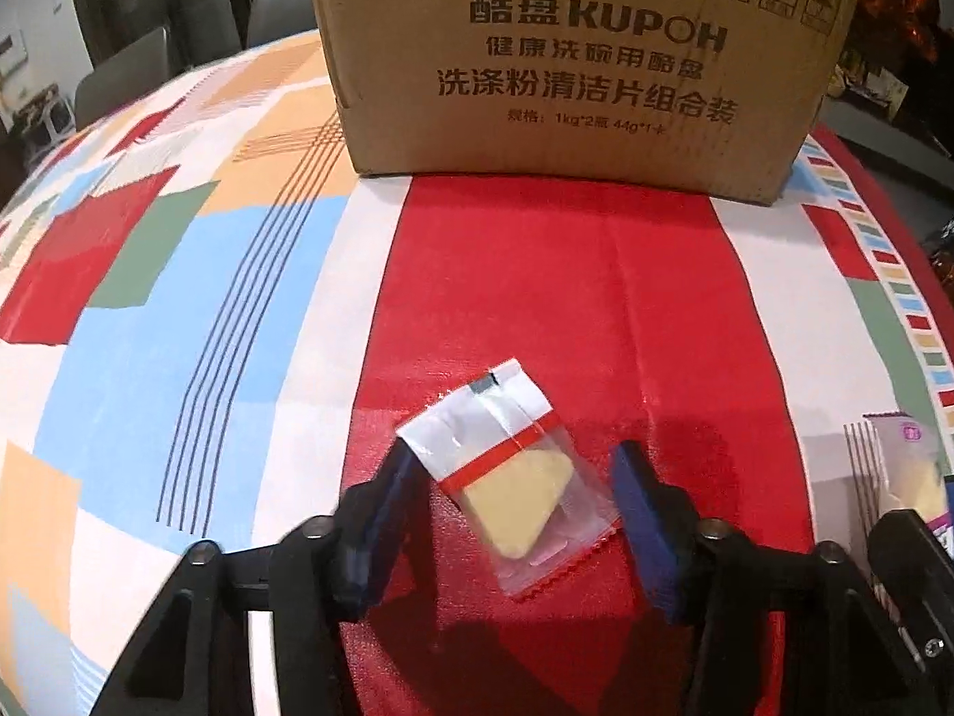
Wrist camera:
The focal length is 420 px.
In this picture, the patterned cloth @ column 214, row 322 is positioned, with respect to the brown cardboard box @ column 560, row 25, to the left.
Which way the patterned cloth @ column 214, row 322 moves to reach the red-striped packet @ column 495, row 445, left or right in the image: right.
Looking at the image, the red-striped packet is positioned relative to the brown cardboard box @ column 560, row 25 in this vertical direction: down.
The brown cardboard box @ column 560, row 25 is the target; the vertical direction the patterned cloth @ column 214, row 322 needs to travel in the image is up.
